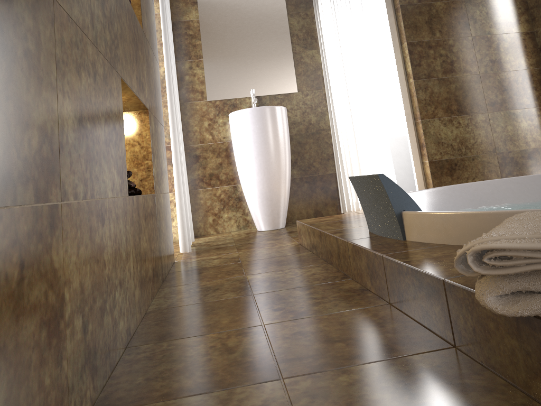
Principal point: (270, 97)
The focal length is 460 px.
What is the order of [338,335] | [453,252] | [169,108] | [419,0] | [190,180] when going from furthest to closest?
[419,0] → [190,180] → [169,108] → [453,252] → [338,335]

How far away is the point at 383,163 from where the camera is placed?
3.86 m

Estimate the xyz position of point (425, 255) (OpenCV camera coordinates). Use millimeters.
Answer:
(383, 390, 1131)

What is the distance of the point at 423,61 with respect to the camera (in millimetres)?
4088

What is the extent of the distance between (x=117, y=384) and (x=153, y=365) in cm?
9

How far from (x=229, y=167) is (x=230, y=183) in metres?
0.13

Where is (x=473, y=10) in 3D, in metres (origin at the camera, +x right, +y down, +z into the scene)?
(1.89, -0.81, 4.25)

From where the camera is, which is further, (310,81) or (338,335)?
(310,81)

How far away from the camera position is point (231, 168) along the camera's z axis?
371cm

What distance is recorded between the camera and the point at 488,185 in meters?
2.51

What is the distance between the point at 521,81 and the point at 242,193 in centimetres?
273

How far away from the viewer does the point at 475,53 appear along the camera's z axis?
4.16 metres

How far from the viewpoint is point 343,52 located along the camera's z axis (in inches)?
157

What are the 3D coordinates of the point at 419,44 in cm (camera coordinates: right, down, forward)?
(134, -48, 412)

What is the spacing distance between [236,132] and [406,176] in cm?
388

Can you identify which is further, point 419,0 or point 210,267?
point 419,0

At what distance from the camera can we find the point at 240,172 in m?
3.42

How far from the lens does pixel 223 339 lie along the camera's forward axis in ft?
3.52

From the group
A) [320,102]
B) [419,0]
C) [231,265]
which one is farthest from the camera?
[419,0]

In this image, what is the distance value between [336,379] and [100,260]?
20.2 inches

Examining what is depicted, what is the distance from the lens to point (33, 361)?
1.91 feet

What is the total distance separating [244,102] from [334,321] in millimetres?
2796

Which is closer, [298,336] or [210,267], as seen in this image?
[298,336]
